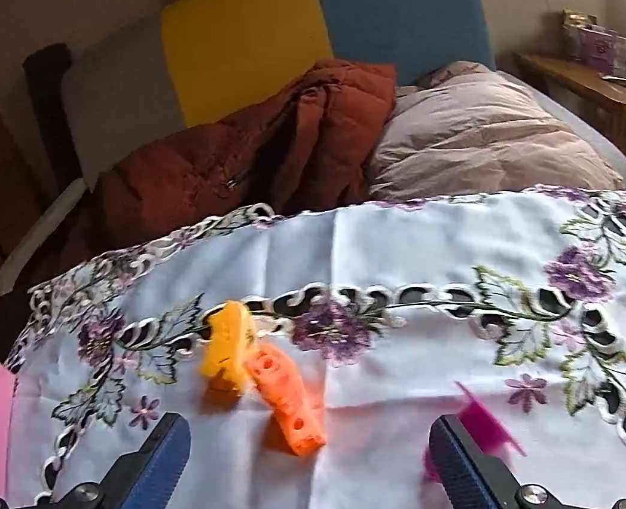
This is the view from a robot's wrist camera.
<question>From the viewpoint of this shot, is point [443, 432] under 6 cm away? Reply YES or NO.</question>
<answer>NO.</answer>
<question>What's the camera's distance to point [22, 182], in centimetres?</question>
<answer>Roughly 112.6 cm.</answer>
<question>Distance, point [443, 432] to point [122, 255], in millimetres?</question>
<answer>Roughly 393 mm.</answer>
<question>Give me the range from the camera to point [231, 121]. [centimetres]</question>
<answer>Roughly 73.6 cm.</answer>
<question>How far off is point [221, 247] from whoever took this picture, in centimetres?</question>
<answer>Roughly 37.2 cm.</answer>
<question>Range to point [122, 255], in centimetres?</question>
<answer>Roughly 38.6 cm.</answer>
